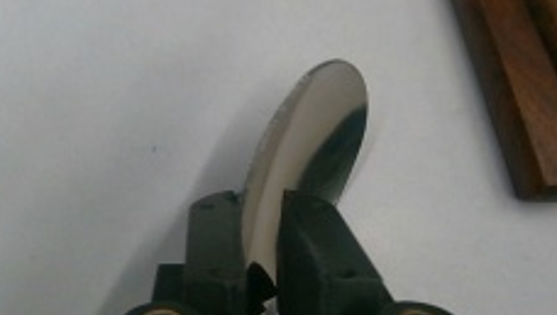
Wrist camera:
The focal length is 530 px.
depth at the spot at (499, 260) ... 13 cm
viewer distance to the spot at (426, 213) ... 13 cm
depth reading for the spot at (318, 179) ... 10 cm
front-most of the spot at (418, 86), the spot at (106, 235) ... The spot at (106, 235)
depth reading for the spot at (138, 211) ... 12 cm
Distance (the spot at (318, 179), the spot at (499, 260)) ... 5 cm
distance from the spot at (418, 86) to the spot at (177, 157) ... 6 cm
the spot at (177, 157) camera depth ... 12 cm
